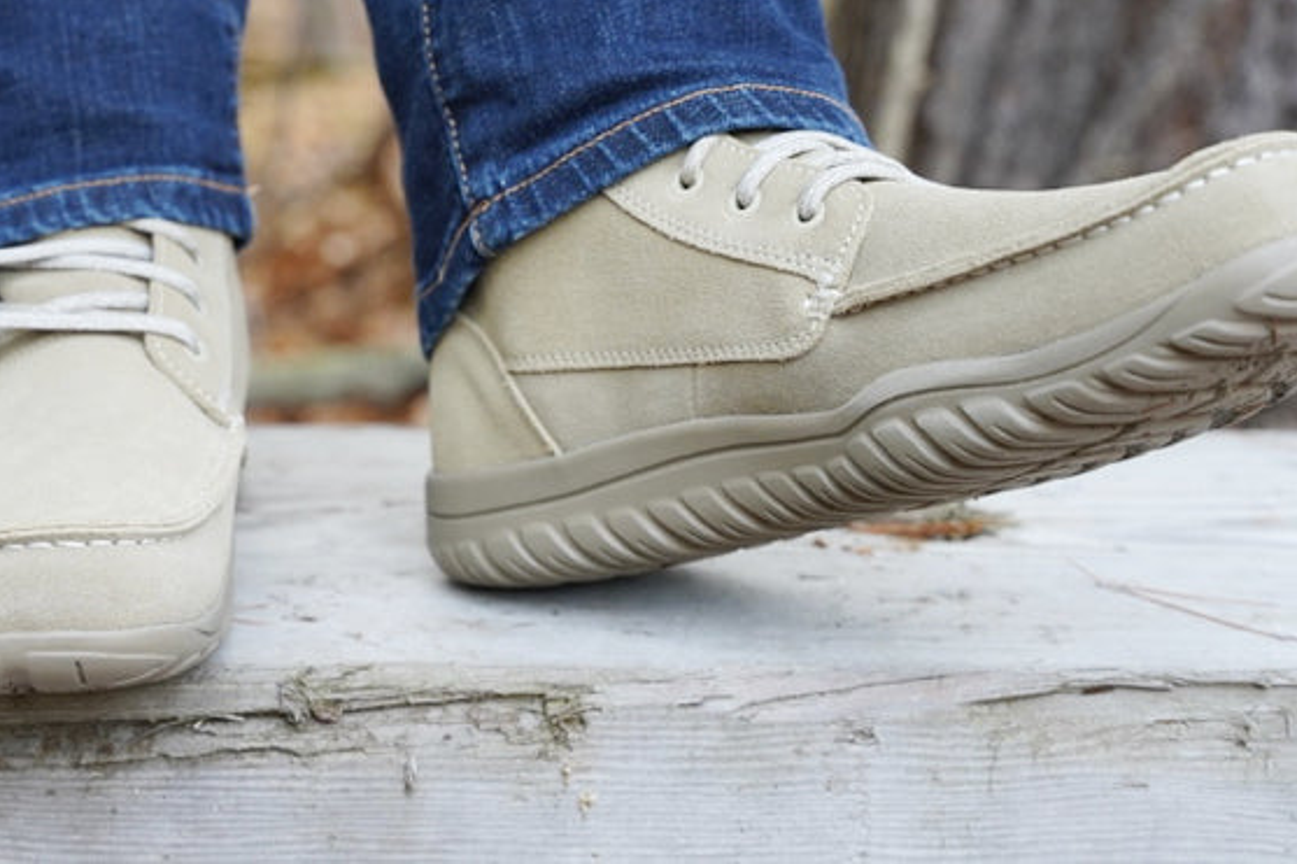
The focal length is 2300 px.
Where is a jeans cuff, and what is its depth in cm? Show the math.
Location: (615, 168)
Endpoints: (420, 275), (839, 94)
Apparent size = √((839 − 420)² + (275 − 94)²) = 456 px
True size ≈ 14.4 cm
Depth = focal length × true size / apparent size = 2300 × 14.4 / 456 = 72.6 cm
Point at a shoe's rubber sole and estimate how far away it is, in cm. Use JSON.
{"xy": [930, 429], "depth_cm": 64.1}
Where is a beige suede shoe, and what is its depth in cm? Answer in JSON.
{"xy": [867, 343], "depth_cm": 66.4}
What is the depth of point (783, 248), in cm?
69.2
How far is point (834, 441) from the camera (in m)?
0.664
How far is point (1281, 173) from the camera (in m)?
0.612
